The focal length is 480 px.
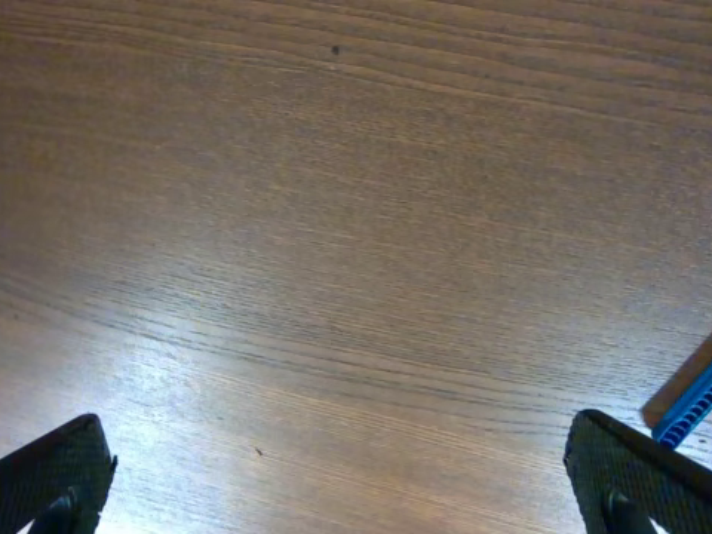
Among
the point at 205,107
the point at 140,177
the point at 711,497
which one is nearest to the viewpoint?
the point at 711,497

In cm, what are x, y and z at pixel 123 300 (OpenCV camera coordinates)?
(-14.2, 2.0, 28.9)

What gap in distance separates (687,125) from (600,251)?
6.1 centimetres

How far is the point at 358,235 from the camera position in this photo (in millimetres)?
244

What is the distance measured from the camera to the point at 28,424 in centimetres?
34.6

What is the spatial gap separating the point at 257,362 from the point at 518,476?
16.3 cm

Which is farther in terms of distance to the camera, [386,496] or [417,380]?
[386,496]

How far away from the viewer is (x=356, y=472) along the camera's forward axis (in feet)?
0.975

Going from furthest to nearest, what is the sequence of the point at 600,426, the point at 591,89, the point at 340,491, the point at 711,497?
the point at 340,491 → the point at 591,89 → the point at 600,426 → the point at 711,497

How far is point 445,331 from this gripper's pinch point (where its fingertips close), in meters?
0.165

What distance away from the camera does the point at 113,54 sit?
238mm

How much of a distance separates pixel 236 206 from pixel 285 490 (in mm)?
190

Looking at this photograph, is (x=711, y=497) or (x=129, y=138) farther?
(x=129, y=138)

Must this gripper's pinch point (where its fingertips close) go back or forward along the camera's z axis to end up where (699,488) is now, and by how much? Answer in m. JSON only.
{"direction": "back", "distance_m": 0.031}

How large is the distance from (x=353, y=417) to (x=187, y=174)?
16.6 centimetres

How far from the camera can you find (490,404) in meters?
0.262

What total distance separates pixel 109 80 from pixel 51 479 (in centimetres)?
22.7

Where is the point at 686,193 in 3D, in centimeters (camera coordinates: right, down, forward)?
(14.1, -3.1, 20.8)

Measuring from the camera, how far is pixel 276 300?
0.267m

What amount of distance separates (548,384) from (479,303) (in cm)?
5.7

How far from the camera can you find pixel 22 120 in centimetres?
26.2

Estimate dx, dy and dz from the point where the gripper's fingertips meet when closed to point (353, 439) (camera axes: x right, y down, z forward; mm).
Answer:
(2, 70, 194)

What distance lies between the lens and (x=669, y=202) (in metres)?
0.210

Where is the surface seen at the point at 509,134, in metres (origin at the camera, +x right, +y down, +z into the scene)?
(0.068, -0.059, 0.214)

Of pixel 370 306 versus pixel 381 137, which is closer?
pixel 381 137

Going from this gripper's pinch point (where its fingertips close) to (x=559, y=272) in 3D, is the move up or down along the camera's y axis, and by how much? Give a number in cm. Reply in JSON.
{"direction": "up", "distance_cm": 3.1}

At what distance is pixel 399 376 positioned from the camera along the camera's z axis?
0.267m
